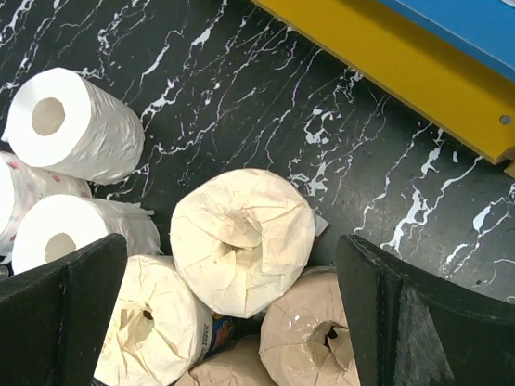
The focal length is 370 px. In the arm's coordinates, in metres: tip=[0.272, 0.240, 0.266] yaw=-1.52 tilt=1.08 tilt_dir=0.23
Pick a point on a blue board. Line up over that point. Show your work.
Blue board: pixel (455, 6)
Going straight down, the gripper lands at: (285, 249)
Offset right in the picture ≈ 0.121 m
Offset up in the picture ≈ 0.158 m
Picture right, in the arm's axes = (cos(yaw), sin(yaw)) = (cos(-1.52), sin(-1.52)) = (0.051, -0.999)
Picture up, in the arm's axes = (-sin(yaw), cos(yaw)) = (0.999, 0.051)
Move = offset right * picture right + offset up * picture up = 0.121 * (0.051, -0.999) + 0.158 * (0.999, 0.051) = (0.164, -0.113) m
New position = tip + move = (0.272, 0.240) + (0.164, -0.113) = (0.436, 0.127) m
Distance to move = sqrt(0.164^2 + (-0.113)^2) = 0.199 m
Lined up before the move (within 0.02 m)? 0.199 >= 0.02, so no
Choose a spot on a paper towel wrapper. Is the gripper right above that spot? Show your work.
Paper towel wrapper: pixel (244, 227)
Going straight down, the gripper lands at: (285, 249)
Offset right in the picture ≈ -0.035 m
Offset up in the picture ≈ 0.019 m
Picture right, in the arm's axes = (cos(yaw), sin(yaw)) = (cos(-1.52), sin(-1.52)) = (0.051, -0.999)
Picture up, in the arm's axes = (-sin(yaw), cos(yaw)) = (0.999, 0.051)
Move = offset right * picture right + offset up * picture up = -0.035 * (0.051, -0.999) + 0.019 * (0.999, 0.051) = (0.017, 0.036) m
New position = tip + move = (0.272, 0.240) + (0.017, 0.036) = (0.289, 0.276) m
Distance to move = sqrt(0.017^2 + 0.036^2) = 0.040 m
Lined up (within 0.02 m)? 0.040 >= 0.02, so no
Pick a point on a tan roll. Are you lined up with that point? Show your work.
Tan roll: pixel (306, 348)
Going straight down, the gripper lands at: (285, 249)
Offset right in the picture ≈ 0.012 m
Offset up in the picture ≈ -0.071 m
Picture right, in the arm's axes = (cos(yaw), sin(yaw)) = (cos(-1.52), sin(-1.52)) = (0.051, -0.999)
Picture up, in the arm's axes = (-sin(yaw), cos(yaw)) = (0.999, 0.051)
Move = offset right * picture right + offset up * picture up = 0.012 * (0.051, -0.999) + (-0.071) * (0.999, 0.051) = (-0.070, -0.016) m
New position = tip + move = (0.272, 0.240) + (-0.070, -0.016) = (0.202, 0.224) m
Distance to move = sqrt((-0.070)^2 + (-0.016)^2) = 0.072 m
Lined up (within 0.02 m)? 0.072 >= 0.02, so no
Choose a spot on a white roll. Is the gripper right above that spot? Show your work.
White roll: pixel (62, 224)
Going straight down, the gripper lands at: (285, 249)
Offset right in the picture ≈ -0.218 m
Offset up in the picture ≈ 0.026 m
Picture right, in the arm's axes = (cos(yaw), sin(yaw)) = (cos(-1.52), sin(-1.52)) = (0.051, -0.999)
Picture up, in the arm's axes = (-sin(yaw), cos(yaw)) = (0.999, 0.051)
Move = offset right * picture right + offset up * picture up = -0.218 * (0.051, -0.999) + 0.026 * (0.999, 0.051) = (0.015, 0.219) m
New position = tip + move = (0.272, 0.240) + (0.015, 0.219) = (0.287, 0.459) m
Distance to move = sqrt(0.015^2 + 0.219^2) = 0.220 m
Lined up (within 0.02 m)? 0.220 >= 0.02, so no
